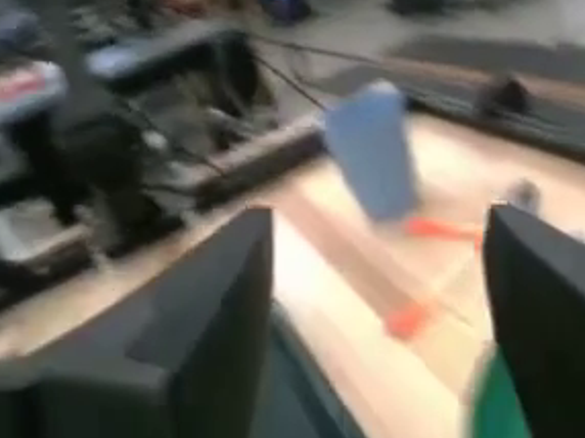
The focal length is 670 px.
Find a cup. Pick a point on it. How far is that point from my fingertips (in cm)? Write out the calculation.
Where the fingertips would meet: at (384, 238), depth ≈ 10.9 cm
Cup: at (367, 142), depth ≈ 58.5 cm
Ahead = object depth - fingertip depth = 58.5 - 10.9 = 47.6 cm
Right of the fingertips ≈ 3.1 cm
Down from the fingertips ≈ -0.3 cm
Total distance = √(ahead² + right² + down²) = √(47.6² + 3.1² + (-0.3)²) = 47.7 cm
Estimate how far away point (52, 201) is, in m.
1.146
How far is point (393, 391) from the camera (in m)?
0.403
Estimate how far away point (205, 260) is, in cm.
8.5
